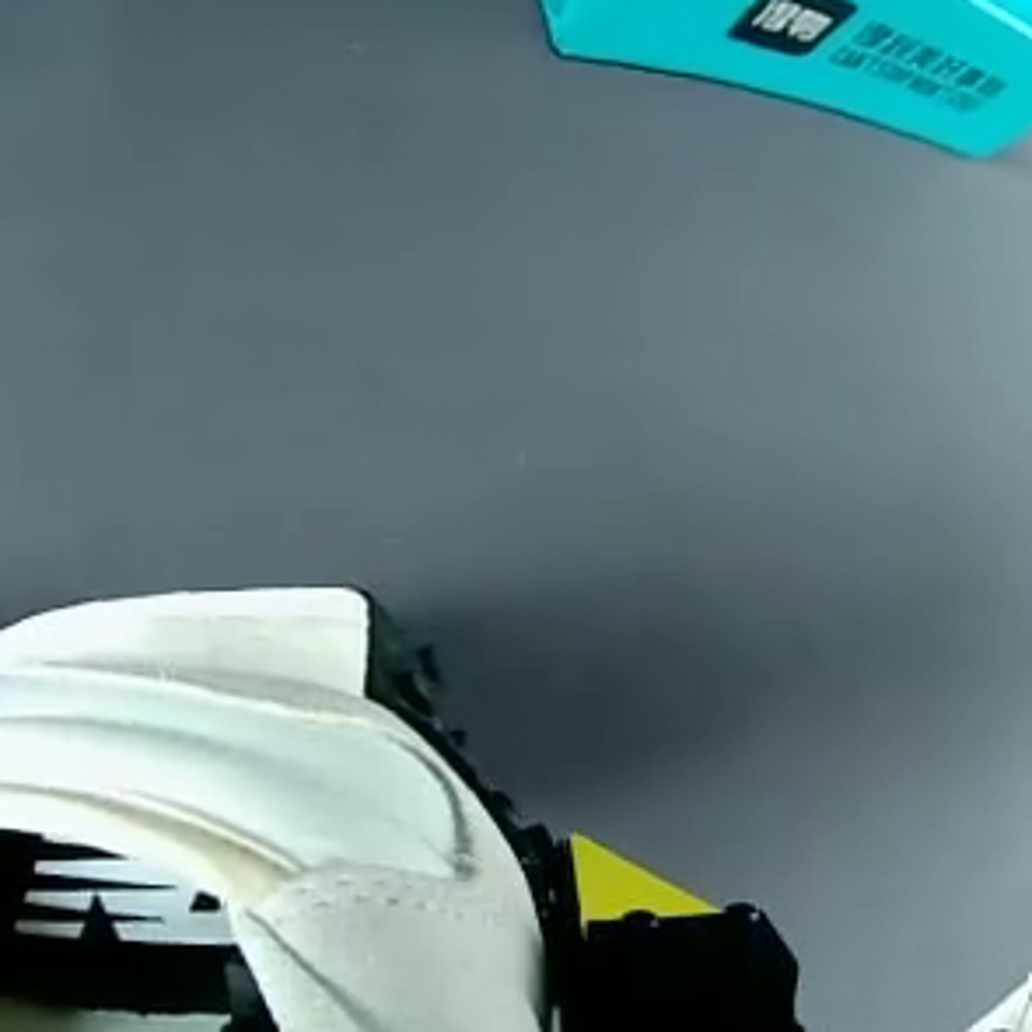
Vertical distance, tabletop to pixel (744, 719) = 0.0 cm
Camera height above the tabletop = 28.7 cm
